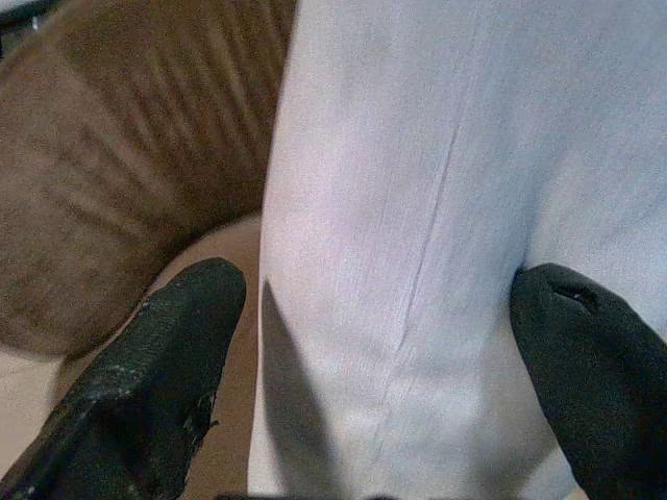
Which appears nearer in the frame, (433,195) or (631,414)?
(631,414)

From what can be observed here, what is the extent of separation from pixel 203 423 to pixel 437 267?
5.7 centimetres

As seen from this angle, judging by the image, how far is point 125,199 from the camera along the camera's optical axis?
647 millimetres

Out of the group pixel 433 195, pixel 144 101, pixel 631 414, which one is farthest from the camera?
pixel 144 101

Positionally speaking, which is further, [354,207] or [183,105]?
[183,105]

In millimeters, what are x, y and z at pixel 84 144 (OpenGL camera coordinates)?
(-359, 150, -602)

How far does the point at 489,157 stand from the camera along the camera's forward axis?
83mm

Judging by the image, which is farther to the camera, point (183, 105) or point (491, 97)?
point (183, 105)

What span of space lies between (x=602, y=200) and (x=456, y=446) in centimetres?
6.7

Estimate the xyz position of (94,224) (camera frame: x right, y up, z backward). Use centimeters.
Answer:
(-35.6, 3.7, -62.1)

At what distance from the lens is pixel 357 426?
10.3 cm

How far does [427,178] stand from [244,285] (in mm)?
59

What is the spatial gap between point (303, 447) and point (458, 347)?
4.8 centimetres

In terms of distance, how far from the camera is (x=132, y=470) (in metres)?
0.063

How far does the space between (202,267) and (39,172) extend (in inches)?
23.85

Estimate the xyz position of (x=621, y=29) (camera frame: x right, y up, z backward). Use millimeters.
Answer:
(53, 41, -79)

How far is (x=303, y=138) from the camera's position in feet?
0.315

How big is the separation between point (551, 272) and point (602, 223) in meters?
0.022

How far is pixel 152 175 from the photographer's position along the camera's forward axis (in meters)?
0.659

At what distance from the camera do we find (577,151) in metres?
0.089

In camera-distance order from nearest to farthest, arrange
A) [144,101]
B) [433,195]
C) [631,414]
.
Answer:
1. [631,414]
2. [433,195]
3. [144,101]

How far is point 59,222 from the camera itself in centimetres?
58.6

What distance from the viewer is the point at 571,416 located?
0.079m
